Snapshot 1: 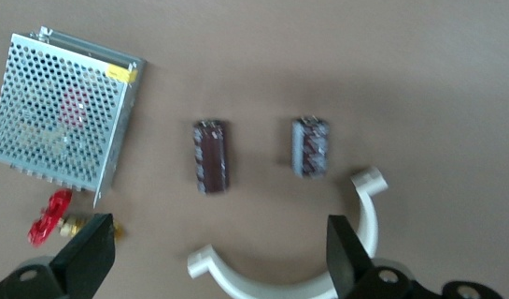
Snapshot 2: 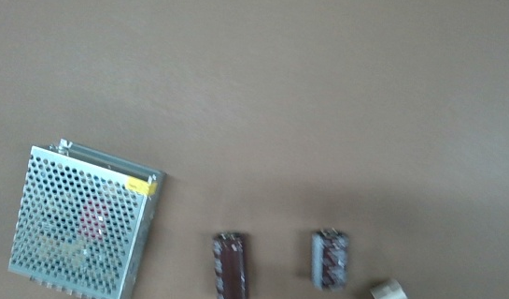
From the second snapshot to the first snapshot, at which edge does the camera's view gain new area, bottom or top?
bottom
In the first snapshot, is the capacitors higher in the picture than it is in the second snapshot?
yes
